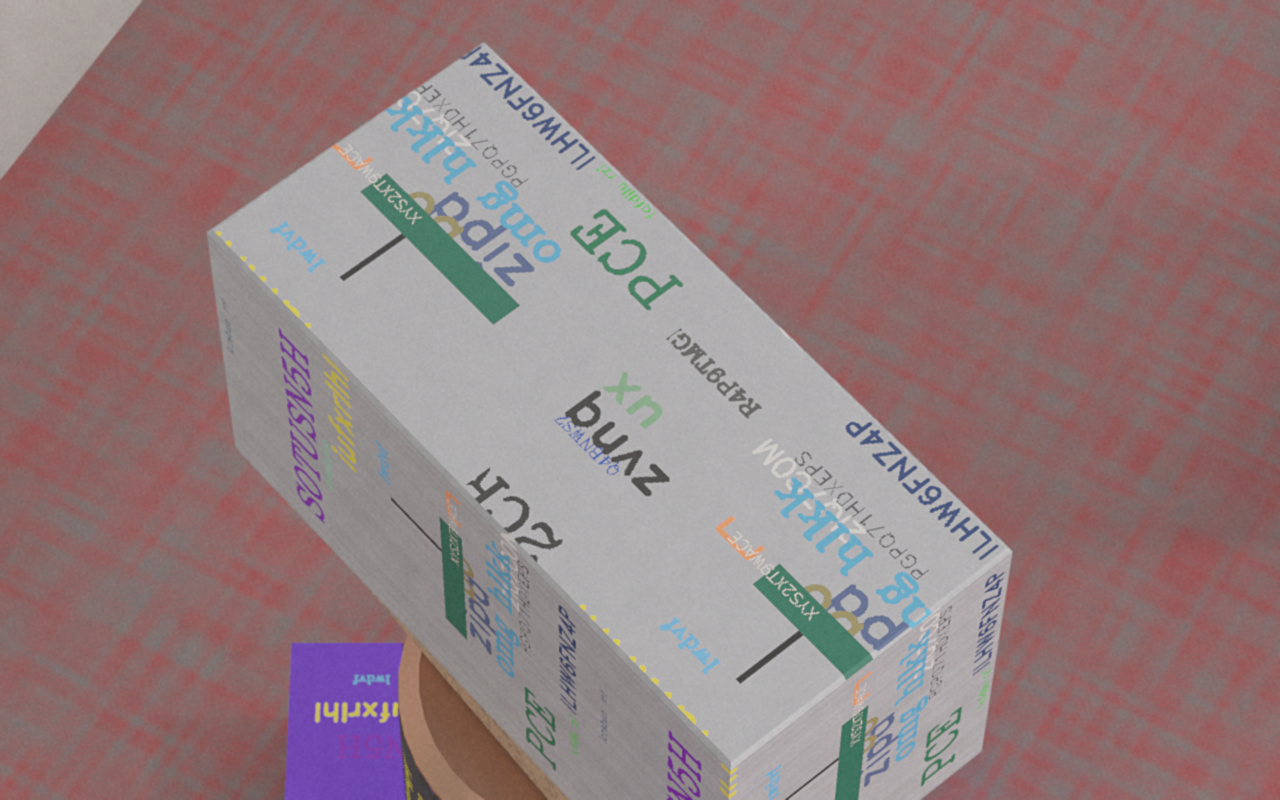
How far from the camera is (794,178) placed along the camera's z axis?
1.168m

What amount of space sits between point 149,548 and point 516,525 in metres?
0.373

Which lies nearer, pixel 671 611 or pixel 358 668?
pixel 671 611

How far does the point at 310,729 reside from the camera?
1048 mm

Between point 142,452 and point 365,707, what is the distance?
0.110m

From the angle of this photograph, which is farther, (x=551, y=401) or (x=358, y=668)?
(x=358, y=668)

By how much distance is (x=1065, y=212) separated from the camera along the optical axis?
3.817ft

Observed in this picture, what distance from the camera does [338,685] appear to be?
1054 millimetres

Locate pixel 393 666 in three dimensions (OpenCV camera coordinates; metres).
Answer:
(-0.057, 0.062, 1.057)

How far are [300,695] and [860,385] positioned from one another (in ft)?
0.566

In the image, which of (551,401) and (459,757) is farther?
(459,757)

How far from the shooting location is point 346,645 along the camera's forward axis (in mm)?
1060

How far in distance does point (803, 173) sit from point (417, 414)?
0.419m

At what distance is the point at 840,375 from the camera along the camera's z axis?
3.731 feet

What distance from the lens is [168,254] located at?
45.46 inches

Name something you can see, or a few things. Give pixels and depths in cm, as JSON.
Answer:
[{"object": "box", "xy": [598, 467], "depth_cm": 75.6}]

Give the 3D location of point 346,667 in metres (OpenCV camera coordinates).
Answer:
(-0.068, 0.062, 1.057)

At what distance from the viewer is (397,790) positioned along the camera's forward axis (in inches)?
40.95
